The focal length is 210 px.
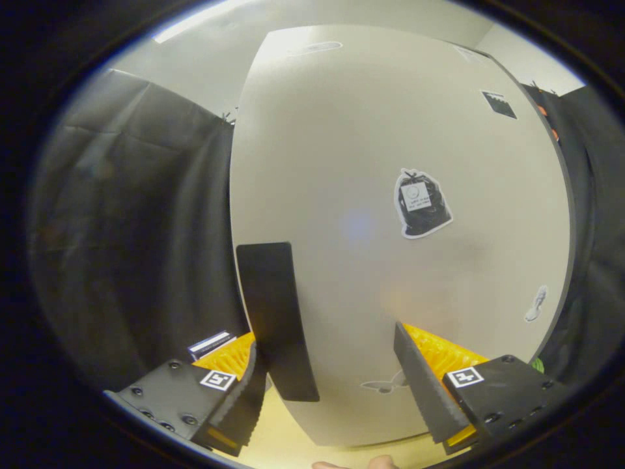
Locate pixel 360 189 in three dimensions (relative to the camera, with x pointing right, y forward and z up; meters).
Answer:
(0.032, 0.142, 0.036)

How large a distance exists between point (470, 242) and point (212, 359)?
0.619 ft

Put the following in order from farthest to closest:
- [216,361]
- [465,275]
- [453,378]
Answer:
1. [465,275]
2. [216,361]
3. [453,378]

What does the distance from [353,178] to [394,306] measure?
0.107 meters

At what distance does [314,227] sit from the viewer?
0.475ft

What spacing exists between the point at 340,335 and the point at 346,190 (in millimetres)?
118

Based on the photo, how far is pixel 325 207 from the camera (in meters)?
0.145

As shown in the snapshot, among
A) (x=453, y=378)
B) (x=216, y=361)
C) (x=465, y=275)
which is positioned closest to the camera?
(x=453, y=378)

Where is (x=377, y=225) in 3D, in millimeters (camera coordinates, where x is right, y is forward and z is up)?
(43, 138, 8)

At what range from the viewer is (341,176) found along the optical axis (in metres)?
0.145

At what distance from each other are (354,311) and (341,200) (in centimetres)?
8.8

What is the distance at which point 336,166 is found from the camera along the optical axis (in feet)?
0.478

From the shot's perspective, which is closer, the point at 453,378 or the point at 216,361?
the point at 453,378

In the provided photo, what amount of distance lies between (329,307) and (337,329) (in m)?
0.020

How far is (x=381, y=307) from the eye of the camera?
0.437 ft

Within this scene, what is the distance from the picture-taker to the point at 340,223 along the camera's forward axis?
14.2cm

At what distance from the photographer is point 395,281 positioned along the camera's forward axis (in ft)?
0.436

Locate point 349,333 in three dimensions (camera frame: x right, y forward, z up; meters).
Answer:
(0.024, 0.136, -0.081)

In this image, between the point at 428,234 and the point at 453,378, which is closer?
the point at 453,378

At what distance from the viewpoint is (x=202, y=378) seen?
0.209 feet

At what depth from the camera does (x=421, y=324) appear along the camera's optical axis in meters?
0.126

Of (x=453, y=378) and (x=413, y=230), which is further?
(x=413, y=230)

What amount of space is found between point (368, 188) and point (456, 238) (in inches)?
2.96
